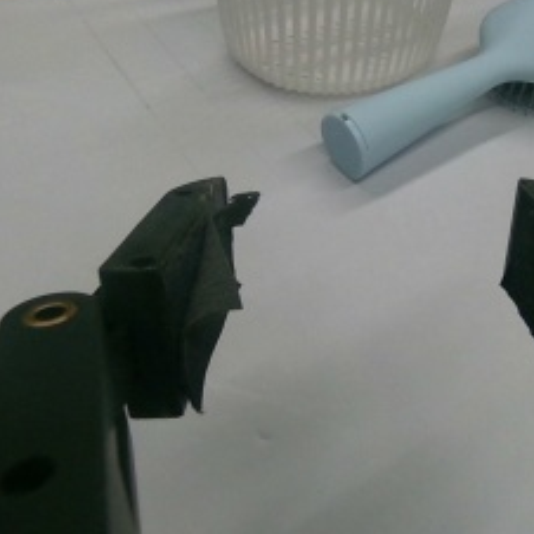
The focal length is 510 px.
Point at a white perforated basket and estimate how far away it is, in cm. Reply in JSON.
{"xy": [331, 29], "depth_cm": 23.6}
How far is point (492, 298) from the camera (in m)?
0.195
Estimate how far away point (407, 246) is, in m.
0.208
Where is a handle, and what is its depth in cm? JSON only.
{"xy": [372, 128], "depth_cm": 21.3}
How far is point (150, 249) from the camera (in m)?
0.080
